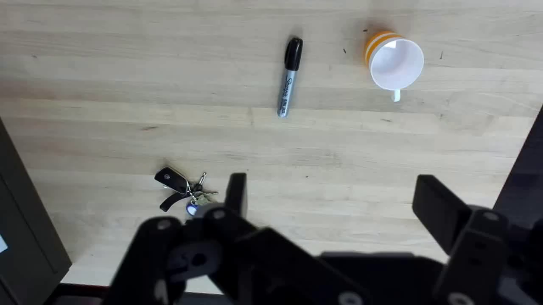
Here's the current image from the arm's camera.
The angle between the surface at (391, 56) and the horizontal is 8 deg.
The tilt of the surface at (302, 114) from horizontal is 0 deg.
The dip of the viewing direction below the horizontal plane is 59 deg.
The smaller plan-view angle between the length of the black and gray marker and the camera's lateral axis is 83 deg.
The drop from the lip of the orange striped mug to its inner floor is 0.07 m.
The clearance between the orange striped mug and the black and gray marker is 0.09 m.
